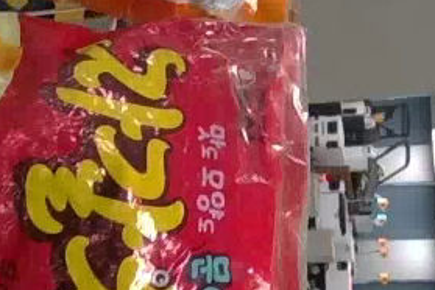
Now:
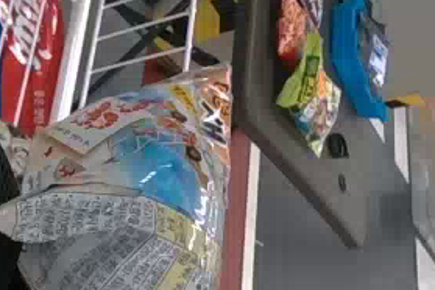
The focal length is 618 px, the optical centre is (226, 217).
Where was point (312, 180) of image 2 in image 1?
hidden
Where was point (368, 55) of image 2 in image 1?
hidden
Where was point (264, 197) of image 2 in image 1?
hidden
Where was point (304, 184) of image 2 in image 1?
hidden
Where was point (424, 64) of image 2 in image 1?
hidden
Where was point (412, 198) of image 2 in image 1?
hidden
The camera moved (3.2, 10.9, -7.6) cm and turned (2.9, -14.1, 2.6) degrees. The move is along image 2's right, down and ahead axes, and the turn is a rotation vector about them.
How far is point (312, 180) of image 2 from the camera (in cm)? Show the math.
Match in image 1: hidden, so can't triangulate
Estimated depth ≈ 136.5 cm
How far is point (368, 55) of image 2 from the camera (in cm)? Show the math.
Match in image 1: hidden, so can't triangulate
Estimated depth ≈ 162.2 cm
